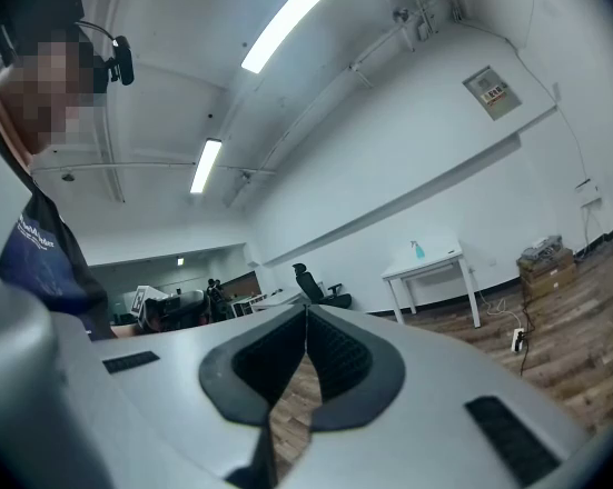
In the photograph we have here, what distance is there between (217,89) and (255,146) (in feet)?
3.682

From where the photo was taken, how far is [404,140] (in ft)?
4.912

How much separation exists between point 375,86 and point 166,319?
2.720m

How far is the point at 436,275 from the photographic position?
5.519 ft

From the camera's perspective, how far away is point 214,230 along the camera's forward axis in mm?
3426

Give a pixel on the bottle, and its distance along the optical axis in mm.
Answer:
[416, 248], 1581 mm

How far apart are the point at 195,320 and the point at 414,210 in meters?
2.128

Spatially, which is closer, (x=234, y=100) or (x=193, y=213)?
(x=234, y=100)

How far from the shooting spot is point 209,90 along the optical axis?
1.365m

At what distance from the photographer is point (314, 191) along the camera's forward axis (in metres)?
2.488

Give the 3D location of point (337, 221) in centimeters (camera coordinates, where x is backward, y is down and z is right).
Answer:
(-229.9, -31.4, 43.5)

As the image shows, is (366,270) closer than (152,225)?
Yes

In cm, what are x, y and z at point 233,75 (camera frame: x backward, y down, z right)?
(-122.9, -185.5, -83.2)

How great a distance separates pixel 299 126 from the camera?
213.4 cm

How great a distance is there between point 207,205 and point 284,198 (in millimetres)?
1928

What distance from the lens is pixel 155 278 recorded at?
425.6 cm

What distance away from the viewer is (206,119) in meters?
1.727

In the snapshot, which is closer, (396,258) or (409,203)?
(409,203)
